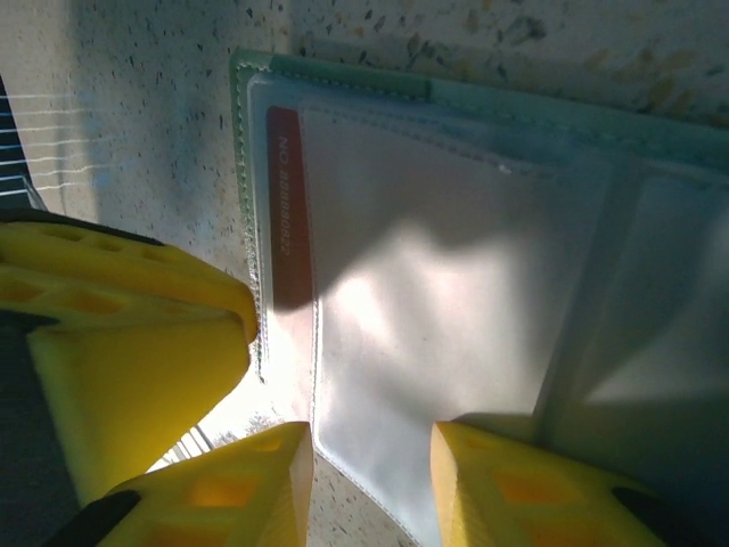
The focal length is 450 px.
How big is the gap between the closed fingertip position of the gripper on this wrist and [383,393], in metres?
0.014

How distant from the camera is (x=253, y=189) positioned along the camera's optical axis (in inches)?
4.75

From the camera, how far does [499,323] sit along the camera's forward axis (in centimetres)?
7.3

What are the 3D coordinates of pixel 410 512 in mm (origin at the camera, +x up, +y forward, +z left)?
(-60, 114, -11)

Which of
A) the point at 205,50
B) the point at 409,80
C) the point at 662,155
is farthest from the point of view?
the point at 205,50

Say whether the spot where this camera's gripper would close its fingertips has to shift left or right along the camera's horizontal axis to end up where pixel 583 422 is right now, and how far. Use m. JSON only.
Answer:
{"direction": "right", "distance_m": 0.032}

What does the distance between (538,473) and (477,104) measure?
59 millimetres

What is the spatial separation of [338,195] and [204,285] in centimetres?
4.4

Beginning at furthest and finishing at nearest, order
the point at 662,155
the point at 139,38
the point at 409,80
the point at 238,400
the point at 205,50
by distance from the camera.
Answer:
1. the point at 238,400
2. the point at 139,38
3. the point at 205,50
4. the point at 409,80
5. the point at 662,155

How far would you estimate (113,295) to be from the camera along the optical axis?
88mm

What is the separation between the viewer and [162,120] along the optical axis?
16.9 cm

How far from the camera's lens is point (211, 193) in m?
0.155

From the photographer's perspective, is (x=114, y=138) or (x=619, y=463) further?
(x=114, y=138)

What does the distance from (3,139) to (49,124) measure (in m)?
0.228

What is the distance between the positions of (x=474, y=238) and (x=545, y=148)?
0.057 feet

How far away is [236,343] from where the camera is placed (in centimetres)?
9.4

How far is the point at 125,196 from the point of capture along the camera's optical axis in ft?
0.773

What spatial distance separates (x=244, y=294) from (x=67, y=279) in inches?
1.52

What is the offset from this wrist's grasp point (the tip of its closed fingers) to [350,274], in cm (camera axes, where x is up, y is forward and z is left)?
(3.5, 0.6, 0.5)

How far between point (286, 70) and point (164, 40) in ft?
0.240

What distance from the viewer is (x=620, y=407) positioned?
0.210 feet

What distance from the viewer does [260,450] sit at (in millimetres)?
77

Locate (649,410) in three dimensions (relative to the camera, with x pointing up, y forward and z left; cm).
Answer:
(-1.8, 6.1, -3.9)

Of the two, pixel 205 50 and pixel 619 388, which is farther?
pixel 205 50

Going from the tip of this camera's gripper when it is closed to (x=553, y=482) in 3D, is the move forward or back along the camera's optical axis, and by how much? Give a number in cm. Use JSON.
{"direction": "back", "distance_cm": 2.6}

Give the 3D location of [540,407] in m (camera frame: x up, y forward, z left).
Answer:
(-0.021, 0.073, -0.029)

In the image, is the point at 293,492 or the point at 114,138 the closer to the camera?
the point at 293,492
